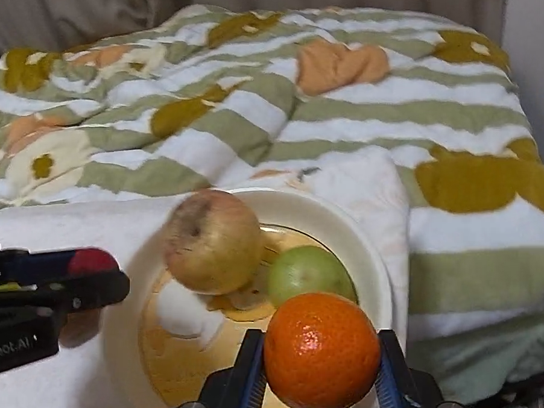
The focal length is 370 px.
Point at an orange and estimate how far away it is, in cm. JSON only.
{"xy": [321, 347], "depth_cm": 9.7}
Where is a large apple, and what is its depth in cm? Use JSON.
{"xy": [211, 235], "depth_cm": 22.4}
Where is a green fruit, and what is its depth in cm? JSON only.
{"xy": [308, 268], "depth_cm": 22.1}
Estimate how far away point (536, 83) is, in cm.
81.3
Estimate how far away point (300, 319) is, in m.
0.104
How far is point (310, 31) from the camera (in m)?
0.874
